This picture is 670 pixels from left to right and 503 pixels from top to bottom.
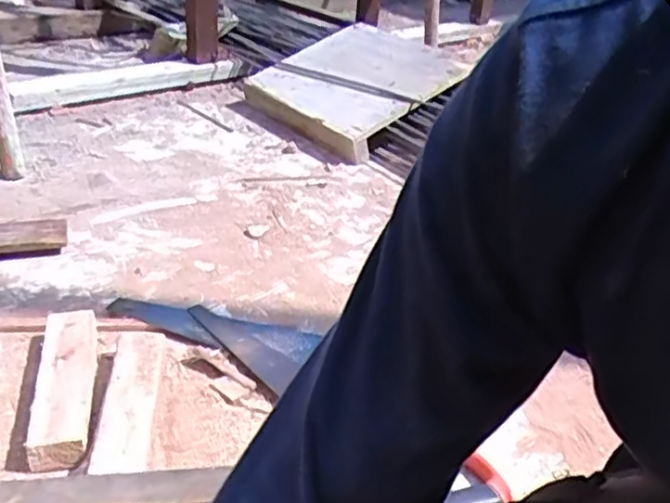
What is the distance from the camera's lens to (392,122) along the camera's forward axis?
1.556 m

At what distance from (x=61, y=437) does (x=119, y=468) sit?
7.3cm

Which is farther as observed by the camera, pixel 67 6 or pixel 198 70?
pixel 67 6

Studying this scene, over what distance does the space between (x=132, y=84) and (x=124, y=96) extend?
2.05 inches

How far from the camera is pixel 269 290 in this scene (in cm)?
107.7

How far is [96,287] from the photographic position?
1044mm

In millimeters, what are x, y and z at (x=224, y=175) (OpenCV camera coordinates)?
(-229, -156, 1419)

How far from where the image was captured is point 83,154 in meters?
1.440

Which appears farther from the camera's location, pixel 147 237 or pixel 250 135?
pixel 250 135

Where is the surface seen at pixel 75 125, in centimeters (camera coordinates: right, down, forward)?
(-60.0, -29.1, 159.1)

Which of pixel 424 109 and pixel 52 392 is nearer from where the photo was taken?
pixel 52 392

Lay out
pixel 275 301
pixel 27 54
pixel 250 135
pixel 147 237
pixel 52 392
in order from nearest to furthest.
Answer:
pixel 52 392 → pixel 275 301 → pixel 147 237 → pixel 250 135 → pixel 27 54

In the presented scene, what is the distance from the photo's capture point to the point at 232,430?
79.5 centimetres

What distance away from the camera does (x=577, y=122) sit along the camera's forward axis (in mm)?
242

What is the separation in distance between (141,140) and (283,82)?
15.50 inches

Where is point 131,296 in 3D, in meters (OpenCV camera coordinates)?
(-0.307, 0.068, 1.035)

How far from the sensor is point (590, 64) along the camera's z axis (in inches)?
9.51

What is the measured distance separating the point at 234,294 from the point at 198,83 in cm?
101.7

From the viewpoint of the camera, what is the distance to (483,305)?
282 mm

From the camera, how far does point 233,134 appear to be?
63.72 inches

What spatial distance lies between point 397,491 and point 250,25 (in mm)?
2057

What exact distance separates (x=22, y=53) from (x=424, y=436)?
208.4 cm

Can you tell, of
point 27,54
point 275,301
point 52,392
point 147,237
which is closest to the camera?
point 52,392
